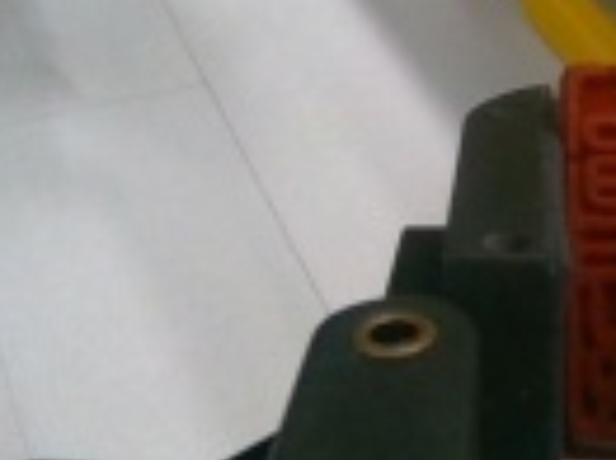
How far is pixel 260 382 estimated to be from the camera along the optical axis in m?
0.321

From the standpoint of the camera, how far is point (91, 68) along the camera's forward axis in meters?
0.402

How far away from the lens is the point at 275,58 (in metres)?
0.414

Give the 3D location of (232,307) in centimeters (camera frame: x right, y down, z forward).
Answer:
(-2.1, 2.3, 33.7)

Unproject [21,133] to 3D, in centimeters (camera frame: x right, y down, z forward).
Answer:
(-9.5, -3.5, 38.0)

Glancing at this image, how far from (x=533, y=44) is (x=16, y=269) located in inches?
8.81

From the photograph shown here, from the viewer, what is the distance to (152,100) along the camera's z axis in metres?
0.394

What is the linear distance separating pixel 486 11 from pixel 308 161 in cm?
12.4

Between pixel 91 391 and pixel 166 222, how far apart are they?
0.065 m

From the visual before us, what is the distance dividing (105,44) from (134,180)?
7.1 centimetres

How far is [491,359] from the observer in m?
0.077

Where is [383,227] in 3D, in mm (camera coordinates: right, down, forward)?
(27, -1, 360)

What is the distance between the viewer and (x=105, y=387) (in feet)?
1.042

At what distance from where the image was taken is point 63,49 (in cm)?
40.7

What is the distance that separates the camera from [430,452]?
62 millimetres

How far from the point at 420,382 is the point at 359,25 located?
377mm

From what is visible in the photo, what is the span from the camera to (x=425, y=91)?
1.340ft
